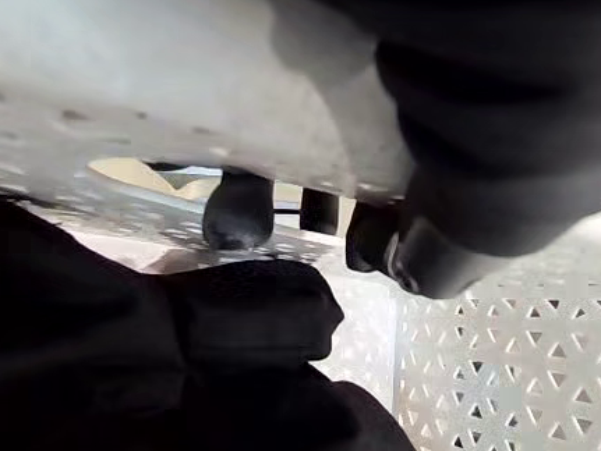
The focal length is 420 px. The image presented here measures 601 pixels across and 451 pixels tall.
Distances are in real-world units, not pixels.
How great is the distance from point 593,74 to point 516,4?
11mm

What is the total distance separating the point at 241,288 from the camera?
15.1cm

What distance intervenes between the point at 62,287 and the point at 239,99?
0.272 feet

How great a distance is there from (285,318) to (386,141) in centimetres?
10.0

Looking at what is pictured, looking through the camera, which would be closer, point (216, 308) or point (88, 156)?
point (88, 156)

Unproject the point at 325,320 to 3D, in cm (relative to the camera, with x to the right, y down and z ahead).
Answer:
(0.9, 3.7, 16.4)

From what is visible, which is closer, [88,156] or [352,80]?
[352,80]

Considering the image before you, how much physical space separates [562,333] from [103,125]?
20.8cm

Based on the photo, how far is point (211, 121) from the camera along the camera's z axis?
0.061 meters

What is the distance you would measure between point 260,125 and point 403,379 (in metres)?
0.252

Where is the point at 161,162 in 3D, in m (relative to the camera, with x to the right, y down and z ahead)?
(-0.032, -0.015, 0.095)

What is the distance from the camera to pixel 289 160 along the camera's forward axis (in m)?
0.075

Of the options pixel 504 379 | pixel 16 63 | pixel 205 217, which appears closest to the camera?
pixel 16 63

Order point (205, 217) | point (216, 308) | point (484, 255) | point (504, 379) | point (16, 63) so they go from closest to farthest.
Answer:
1. point (16, 63)
2. point (484, 255)
3. point (205, 217)
4. point (216, 308)
5. point (504, 379)

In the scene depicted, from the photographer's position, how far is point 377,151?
0.231ft

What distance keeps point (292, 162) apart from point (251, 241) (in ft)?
0.111

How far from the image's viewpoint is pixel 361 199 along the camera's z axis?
0.101 metres

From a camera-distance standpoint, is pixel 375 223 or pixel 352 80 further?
pixel 375 223

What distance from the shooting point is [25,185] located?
0.399 ft

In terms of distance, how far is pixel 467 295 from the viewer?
239 mm

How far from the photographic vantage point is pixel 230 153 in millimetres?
74

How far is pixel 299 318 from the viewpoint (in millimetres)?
158

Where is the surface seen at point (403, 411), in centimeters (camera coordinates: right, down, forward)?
(6.5, 11.7, 27.1)
